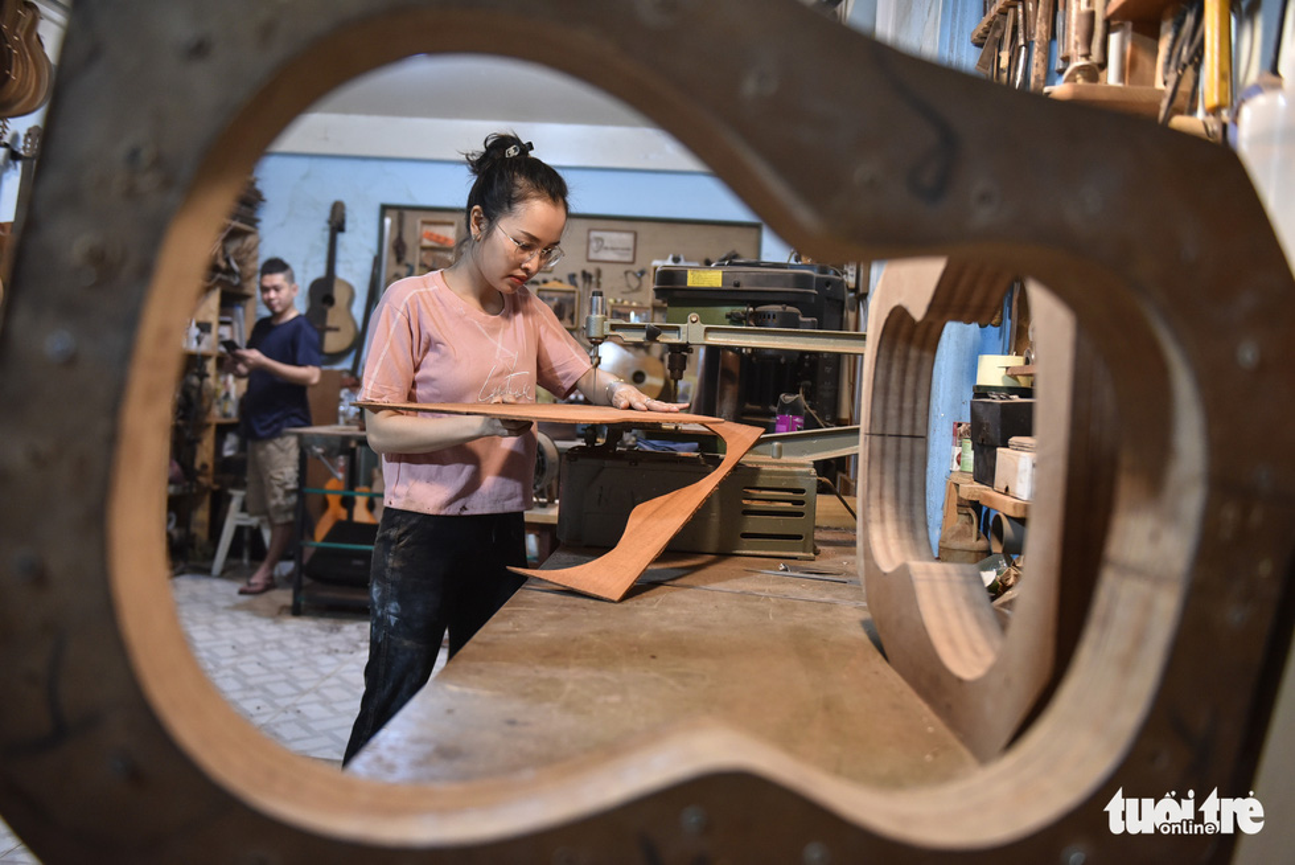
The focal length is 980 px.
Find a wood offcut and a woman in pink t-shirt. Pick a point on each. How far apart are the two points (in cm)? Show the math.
Wood offcut: at (642, 517), depth: about 188.8 cm
Woman in pink t-shirt: at (465, 453), depth: about 199.6 cm
Difference in the image plane: about 38.2 cm
Depth difference = 199.6 - 188.8 = 10.8 cm
Distance = sqrt(difference in the image plane^2 + depth difference^2) = sqrt(38.2^2 + 10.8^2) = 39.7 cm
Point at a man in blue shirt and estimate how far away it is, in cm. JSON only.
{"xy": [276, 409], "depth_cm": 435.4}
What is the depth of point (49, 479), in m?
1.027
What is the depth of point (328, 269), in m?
5.852
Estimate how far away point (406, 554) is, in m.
1.970
